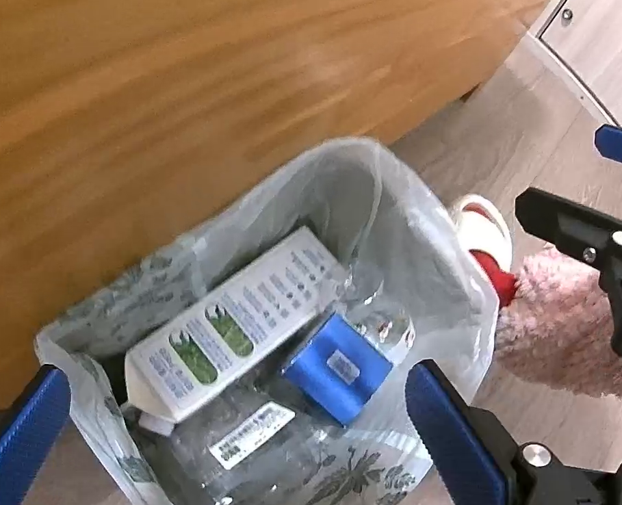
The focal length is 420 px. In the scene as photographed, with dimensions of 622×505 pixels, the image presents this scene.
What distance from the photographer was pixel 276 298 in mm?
350

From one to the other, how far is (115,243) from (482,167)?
0.619m

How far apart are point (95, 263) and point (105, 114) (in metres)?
0.094

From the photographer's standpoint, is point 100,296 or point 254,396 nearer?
point 100,296

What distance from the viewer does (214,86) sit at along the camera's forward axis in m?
0.147

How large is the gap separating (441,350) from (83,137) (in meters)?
0.289

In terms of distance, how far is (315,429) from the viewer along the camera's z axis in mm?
282

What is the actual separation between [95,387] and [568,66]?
1256mm

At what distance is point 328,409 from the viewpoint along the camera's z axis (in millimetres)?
270

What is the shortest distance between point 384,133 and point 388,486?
325 mm

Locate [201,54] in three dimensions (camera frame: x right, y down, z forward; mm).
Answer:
(-34, -66, 126)

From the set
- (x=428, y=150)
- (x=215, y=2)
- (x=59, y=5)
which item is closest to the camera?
(x=59, y=5)

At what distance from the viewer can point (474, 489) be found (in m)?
0.073

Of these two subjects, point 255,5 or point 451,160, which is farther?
point 451,160

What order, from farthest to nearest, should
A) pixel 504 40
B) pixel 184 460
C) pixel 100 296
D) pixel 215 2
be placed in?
pixel 504 40 > pixel 184 460 > pixel 100 296 > pixel 215 2

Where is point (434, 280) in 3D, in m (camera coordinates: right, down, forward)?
(0.097, 0.021, 0.319)

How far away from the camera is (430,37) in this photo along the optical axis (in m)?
0.273

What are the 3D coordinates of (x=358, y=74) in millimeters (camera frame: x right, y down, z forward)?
(32, -106, 239)

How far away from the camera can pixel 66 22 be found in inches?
3.04

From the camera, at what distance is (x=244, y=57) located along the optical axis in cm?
14.6

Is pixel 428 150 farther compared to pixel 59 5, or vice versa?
pixel 428 150

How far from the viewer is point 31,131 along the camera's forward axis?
95 millimetres
